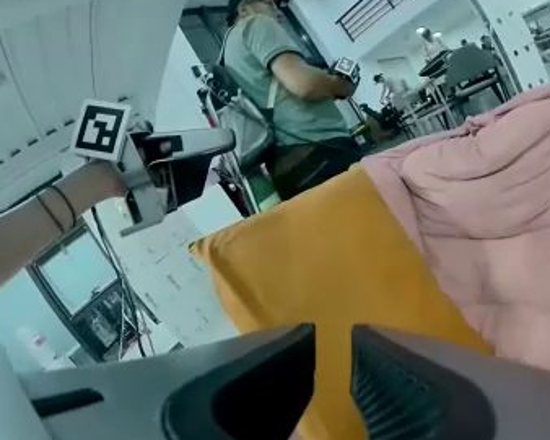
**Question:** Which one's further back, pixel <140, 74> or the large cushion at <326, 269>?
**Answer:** pixel <140, 74>

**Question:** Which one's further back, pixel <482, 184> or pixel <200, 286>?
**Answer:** pixel <200, 286>

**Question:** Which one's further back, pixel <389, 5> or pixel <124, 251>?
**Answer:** pixel <389, 5>

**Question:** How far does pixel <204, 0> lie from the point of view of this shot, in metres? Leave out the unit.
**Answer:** 3.6

